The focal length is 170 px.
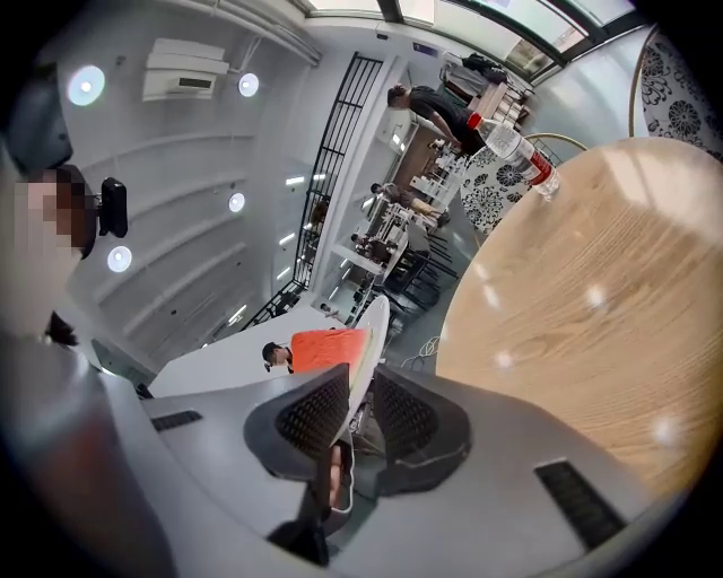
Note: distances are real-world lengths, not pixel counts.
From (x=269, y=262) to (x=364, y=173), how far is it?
14.720 feet

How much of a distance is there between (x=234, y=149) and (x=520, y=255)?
5.713 metres

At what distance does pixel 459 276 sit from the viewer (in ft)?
5.867

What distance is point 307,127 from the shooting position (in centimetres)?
329.8

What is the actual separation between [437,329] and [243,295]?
6.910 meters

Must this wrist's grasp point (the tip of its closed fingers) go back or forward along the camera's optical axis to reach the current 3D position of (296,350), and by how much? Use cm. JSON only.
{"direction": "forward", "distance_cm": 3.8}

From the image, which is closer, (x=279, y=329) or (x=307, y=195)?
(x=279, y=329)

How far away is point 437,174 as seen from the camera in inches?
198.71

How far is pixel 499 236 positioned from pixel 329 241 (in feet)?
16.107

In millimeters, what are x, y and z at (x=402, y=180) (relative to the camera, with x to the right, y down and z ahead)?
(1475, -3709, 5532)

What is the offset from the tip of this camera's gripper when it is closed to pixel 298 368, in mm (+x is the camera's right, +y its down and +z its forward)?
(-49, 23, 31)

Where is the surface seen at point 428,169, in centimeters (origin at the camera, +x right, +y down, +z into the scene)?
(232.5, -393.0, 508.4)

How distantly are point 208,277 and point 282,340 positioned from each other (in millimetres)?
3409

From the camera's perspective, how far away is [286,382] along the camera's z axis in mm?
73

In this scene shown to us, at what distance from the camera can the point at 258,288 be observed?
6.288m

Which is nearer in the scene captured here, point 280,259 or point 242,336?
point 242,336

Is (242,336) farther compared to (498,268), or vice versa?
(242,336)

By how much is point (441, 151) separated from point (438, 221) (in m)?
3.333

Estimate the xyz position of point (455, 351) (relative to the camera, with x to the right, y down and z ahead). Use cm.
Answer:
(19.4, 14.2, 31.2)

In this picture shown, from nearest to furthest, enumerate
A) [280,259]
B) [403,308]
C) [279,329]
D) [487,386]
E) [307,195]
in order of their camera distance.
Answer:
[487,386] → [403,308] → [279,329] → [307,195] → [280,259]

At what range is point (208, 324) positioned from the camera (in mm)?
4823

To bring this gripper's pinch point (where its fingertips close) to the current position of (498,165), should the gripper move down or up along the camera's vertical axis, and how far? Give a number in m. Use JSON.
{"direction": "up", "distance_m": 0.472}

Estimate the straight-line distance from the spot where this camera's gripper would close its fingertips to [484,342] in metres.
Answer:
0.273

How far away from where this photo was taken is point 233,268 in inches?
198.31

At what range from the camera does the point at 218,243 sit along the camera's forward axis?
4141 mm

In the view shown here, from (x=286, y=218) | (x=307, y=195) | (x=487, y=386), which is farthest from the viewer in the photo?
(x=286, y=218)

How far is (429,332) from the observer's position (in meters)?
1.801
